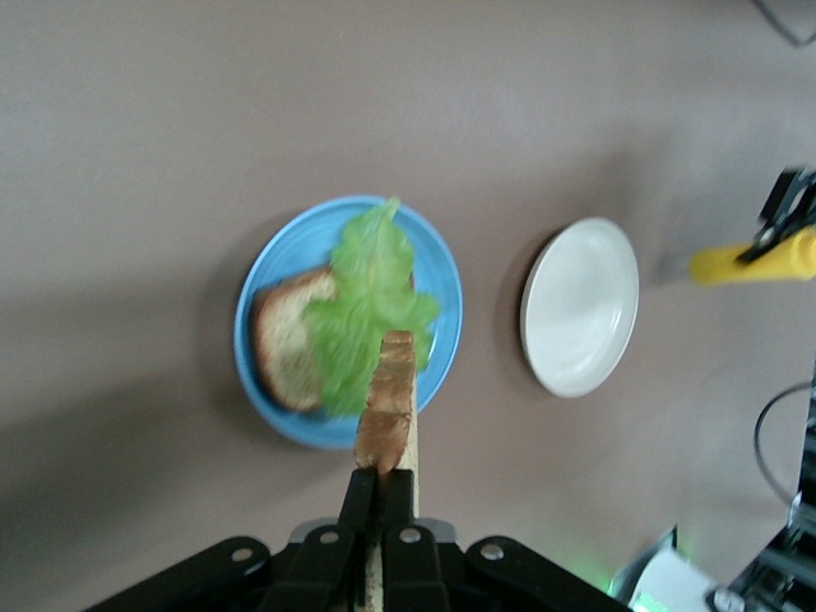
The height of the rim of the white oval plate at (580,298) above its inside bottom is 2 cm.
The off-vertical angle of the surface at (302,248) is 81 degrees.
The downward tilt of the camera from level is 54 degrees.
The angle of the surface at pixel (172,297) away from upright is 90 degrees.
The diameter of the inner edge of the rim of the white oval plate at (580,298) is 19 cm.
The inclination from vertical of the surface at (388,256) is 71 degrees.
